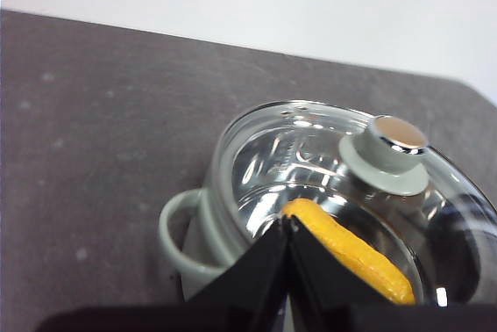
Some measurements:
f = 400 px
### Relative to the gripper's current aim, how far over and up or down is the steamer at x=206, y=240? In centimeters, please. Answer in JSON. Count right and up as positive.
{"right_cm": -5.2, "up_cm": -7.3}

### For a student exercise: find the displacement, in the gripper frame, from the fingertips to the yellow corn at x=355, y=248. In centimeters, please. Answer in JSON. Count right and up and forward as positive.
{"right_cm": 5.2, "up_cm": -10.5, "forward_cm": 14.2}

